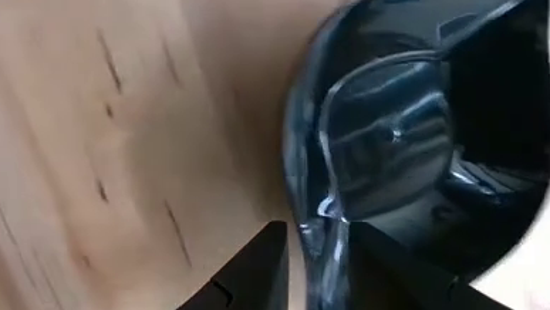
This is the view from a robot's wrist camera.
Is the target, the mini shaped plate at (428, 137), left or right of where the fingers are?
For alignment with the mini shaped plate at (428, 137), the direction of travel is right.
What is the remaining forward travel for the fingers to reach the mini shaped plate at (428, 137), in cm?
Along where the gripper points, the separation between its tips and the mini shaped plate at (428, 137) is 3.0 centimetres.
